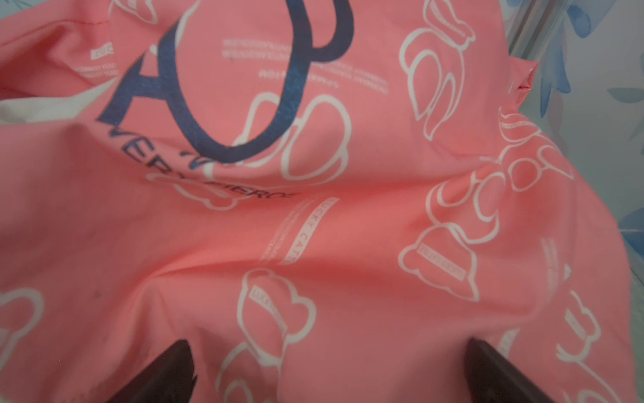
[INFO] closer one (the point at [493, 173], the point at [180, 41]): the point at [180, 41]
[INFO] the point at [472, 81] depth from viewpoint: 12 cm
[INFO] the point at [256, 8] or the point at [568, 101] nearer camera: the point at [256, 8]
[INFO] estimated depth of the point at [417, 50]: 10 cm
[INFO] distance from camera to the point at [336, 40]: 9 cm
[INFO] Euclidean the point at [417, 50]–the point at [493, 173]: 6 cm
